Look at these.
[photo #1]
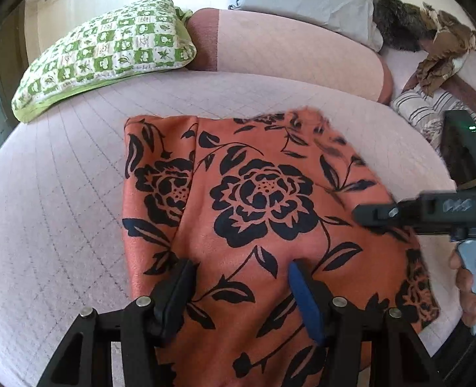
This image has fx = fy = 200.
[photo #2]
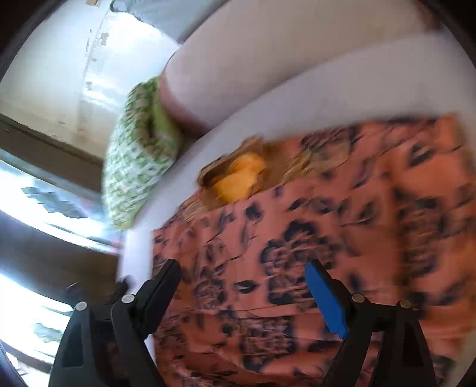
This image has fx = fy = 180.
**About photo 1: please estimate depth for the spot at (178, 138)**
181 millimetres

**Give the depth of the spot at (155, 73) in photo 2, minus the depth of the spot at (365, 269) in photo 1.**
464 millimetres

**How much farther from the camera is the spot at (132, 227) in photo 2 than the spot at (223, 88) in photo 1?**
414 millimetres

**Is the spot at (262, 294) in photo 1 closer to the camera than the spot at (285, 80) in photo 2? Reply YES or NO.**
YES

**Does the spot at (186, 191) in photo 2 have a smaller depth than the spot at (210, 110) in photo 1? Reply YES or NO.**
NO

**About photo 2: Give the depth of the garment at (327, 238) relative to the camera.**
145 millimetres

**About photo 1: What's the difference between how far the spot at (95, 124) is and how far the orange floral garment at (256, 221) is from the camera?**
113 millimetres

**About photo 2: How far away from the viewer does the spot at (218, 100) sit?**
400 millimetres

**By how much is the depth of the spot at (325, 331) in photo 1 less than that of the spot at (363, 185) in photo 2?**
78 millimetres

